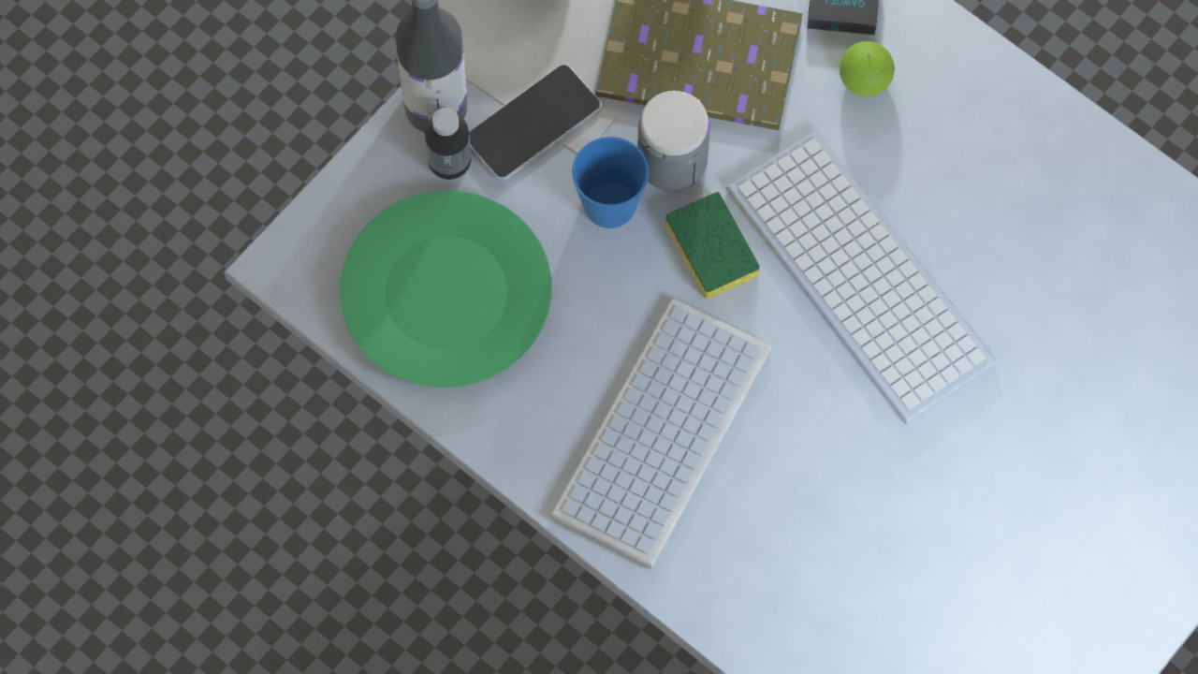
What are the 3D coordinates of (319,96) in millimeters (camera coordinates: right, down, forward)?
(-401, -345, 4532)

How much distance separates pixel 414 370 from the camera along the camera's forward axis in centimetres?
364.6

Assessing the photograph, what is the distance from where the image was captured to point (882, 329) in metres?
3.663

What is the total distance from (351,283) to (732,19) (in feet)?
1.859

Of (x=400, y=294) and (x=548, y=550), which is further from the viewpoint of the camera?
(x=548, y=550)

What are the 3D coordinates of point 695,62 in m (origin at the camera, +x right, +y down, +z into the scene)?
(0.116, -0.330, 3.789)

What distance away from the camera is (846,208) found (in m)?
3.718

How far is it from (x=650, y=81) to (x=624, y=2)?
11.0cm

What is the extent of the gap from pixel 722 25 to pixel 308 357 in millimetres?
898

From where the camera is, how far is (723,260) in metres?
3.682

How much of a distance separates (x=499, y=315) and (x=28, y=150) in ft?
3.614

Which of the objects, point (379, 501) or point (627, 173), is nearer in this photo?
point (627, 173)

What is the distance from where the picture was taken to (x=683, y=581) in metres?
3.571

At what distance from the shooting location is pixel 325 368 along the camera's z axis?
4.383 meters

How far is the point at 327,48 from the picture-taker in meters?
4.560

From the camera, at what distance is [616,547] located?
3572 mm

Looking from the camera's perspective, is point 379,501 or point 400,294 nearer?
point 400,294
